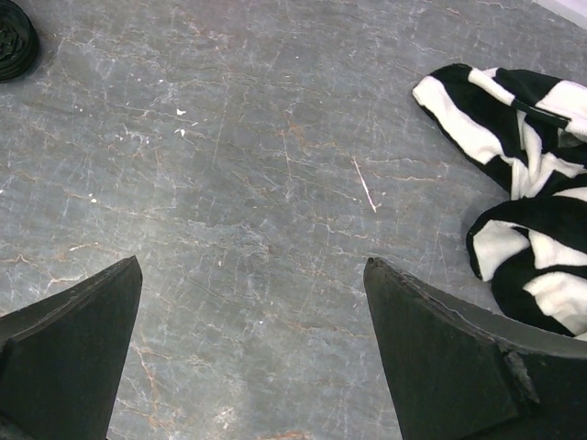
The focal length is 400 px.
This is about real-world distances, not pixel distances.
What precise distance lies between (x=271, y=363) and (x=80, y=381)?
0.361m

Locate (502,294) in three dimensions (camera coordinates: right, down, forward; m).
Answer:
(0.227, 0.082, 0.455)

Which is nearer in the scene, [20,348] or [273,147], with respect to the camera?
[20,348]

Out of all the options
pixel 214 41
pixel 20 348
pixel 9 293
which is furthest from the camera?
pixel 214 41

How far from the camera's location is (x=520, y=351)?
0.068 metres

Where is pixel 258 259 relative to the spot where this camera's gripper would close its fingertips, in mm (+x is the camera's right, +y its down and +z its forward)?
(-25, 28, 297)

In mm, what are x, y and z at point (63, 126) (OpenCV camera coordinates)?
(-271, -110, 442)

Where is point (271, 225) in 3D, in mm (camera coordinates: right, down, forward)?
(-27, 7, 452)

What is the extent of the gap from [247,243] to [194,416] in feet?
0.645

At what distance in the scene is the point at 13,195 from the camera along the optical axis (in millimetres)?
426

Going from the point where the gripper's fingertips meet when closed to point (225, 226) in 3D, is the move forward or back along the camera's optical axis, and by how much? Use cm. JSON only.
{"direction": "forward", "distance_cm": 29.8}

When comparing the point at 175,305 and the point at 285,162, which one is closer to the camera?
the point at 175,305

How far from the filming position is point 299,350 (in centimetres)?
43.8

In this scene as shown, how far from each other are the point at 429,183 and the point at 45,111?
0.460 meters

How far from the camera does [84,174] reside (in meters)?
0.438

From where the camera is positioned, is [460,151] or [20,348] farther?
[460,151]

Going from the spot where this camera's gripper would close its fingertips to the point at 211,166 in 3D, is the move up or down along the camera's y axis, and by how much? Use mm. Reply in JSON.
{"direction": "up", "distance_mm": 79}

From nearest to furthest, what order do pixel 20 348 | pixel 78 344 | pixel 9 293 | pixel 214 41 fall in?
pixel 20 348 → pixel 78 344 → pixel 9 293 → pixel 214 41

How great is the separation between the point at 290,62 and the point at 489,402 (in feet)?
1.517

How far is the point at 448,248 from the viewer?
0.469 meters

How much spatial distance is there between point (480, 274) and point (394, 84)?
0.240 m

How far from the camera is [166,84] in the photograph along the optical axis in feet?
1.509

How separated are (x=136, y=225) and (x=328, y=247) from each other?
8.69 inches

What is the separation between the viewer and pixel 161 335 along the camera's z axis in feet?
1.395

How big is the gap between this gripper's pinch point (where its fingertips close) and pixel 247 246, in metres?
0.300

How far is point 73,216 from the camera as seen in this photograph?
43.1 cm

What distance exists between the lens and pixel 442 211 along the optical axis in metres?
0.474
